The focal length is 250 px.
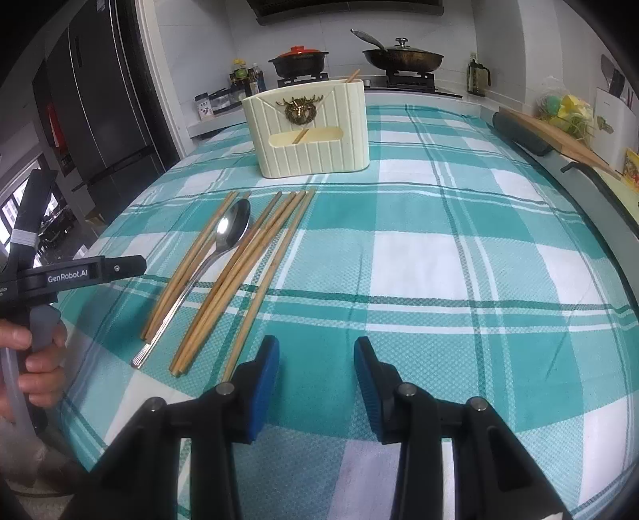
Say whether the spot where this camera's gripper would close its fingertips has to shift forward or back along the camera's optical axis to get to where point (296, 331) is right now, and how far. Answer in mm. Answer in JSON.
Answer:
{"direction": "forward", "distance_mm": 33}

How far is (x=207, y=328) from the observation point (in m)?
0.169

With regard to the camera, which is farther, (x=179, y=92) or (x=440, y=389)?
(x=179, y=92)

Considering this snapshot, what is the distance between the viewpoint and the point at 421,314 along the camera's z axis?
15.6cm

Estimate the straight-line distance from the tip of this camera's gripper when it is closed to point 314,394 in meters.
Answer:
0.032

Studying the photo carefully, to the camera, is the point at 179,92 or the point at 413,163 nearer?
the point at 413,163

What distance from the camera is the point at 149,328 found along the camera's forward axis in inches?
7.00

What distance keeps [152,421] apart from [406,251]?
20.4 cm

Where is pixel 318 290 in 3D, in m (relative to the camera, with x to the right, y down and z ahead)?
(0.002, 0.010, 0.184)

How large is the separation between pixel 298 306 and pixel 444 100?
0.751 m

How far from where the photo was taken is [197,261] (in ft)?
0.759

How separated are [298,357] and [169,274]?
171mm

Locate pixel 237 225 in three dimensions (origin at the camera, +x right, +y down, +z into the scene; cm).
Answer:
(-7.9, -5.2, 23.7)

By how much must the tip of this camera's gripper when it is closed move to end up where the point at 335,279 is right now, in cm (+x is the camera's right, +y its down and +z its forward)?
(1.4, -3.5, 6.0)

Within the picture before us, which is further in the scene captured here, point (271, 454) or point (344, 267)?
point (344, 267)

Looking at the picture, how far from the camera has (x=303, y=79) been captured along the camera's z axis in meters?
0.769

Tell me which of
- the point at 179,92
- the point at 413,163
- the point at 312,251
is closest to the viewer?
the point at 312,251

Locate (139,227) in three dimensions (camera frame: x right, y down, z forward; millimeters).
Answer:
(-291, -82, 325)

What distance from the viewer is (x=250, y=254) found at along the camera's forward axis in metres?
0.219

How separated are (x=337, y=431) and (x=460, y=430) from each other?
0.233ft

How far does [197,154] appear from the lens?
0.556 metres

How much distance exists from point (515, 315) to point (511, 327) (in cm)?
1.3

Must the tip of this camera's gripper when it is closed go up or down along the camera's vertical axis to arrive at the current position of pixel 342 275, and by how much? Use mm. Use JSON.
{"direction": "up", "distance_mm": 38}

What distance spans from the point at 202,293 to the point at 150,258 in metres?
0.125

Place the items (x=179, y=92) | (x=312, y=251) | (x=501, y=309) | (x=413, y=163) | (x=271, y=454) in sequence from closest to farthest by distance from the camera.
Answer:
(x=271, y=454) < (x=501, y=309) < (x=312, y=251) < (x=413, y=163) < (x=179, y=92)

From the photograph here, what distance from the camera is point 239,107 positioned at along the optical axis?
31.70 inches

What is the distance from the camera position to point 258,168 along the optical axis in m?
0.373
